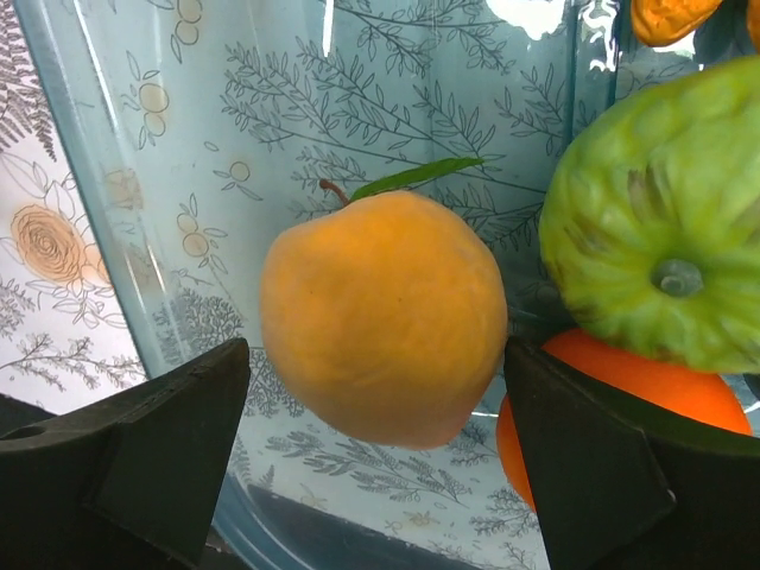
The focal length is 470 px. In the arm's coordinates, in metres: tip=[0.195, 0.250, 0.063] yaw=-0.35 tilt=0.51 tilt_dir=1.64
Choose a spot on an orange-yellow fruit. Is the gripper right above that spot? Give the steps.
Orange-yellow fruit: at (384, 302)
Going straight down, the gripper lands at: (376, 350)
Error right in the picture ≈ 0.007 m
Error up in the picture ≈ 0.027 m
Picture right, in the arm's axes = (cos(yaw), sin(yaw)) = (cos(-0.35), sin(-0.35)) = (0.939, -0.343)
Picture up, in the arm's axes = (-sin(yaw), cos(yaw)) = (0.343, 0.939)
Move = error right × picture right + error up × picture up = 0.007 × (0.939, -0.343) + 0.027 × (0.343, 0.939) = (0.016, 0.023) m
New position = tip + move = (0.195, 0.250) + (0.016, 0.023) = (0.211, 0.273) m
Distance to move = √(0.016² + 0.023²) = 0.028 m
Lined up (within 0.02 m)? 0.028 ≥ 0.02, so no
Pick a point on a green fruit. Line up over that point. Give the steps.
Green fruit: at (650, 222)
Going straight down, the gripper lands at: (376, 350)
Error right in the picture ≈ 0.063 m
Error up in the picture ≈ 0.053 m
Picture right, in the arm's axes = (cos(yaw), sin(yaw)) = (cos(-0.35), sin(-0.35)) = (0.939, -0.343)
Picture up, in the arm's axes = (-sin(yaw), cos(yaw)) = (0.343, 0.939)
Move = error right × picture right + error up × picture up = 0.063 × (0.939, -0.343) + 0.053 × (0.343, 0.939) = (0.077, 0.028) m
New position = tip + move = (0.195, 0.250) + (0.077, 0.028) = (0.272, 0.278) m
Distance to move = √(0.077² + 0.028²) = 0.082 m
Lined up before the move (within 0.02 m)? 0.082 ≥ 0.02, so no
